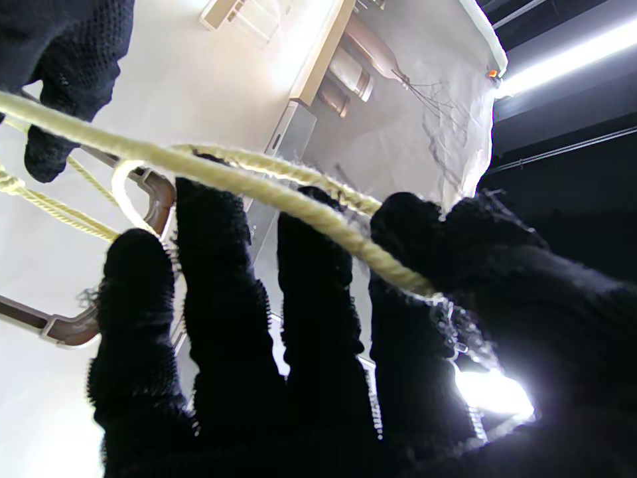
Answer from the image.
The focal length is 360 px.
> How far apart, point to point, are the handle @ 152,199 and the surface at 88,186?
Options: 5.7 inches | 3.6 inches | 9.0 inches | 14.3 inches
9.0 inches
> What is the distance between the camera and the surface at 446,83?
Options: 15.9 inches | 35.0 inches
35.0 inches
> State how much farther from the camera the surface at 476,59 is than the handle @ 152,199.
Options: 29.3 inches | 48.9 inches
29.3 inches
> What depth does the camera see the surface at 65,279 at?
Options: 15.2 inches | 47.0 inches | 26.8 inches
15.2 inches
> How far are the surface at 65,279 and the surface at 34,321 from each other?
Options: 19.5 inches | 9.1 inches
9.1 inches
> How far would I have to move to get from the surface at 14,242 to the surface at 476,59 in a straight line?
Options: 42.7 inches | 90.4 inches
42.7 inches
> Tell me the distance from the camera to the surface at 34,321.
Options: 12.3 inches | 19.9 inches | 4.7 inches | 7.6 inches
7.6 inches
